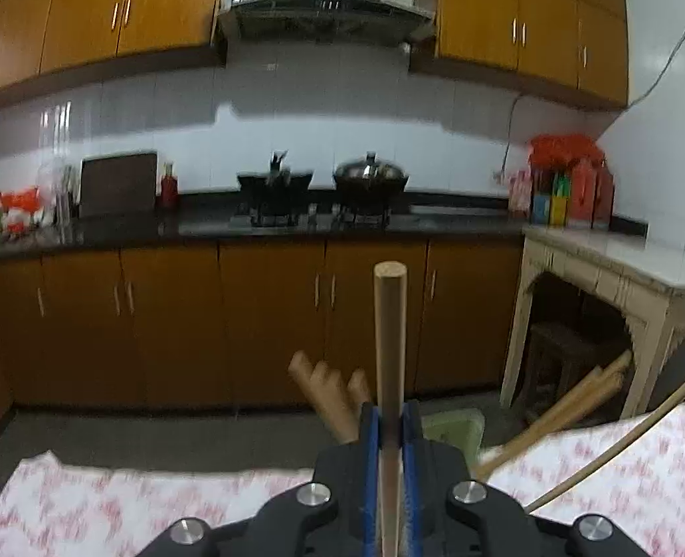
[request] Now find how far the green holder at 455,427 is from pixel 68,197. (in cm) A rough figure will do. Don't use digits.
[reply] two hundred six centimetres
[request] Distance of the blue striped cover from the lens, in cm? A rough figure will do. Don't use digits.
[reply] can't see any blue striped cover
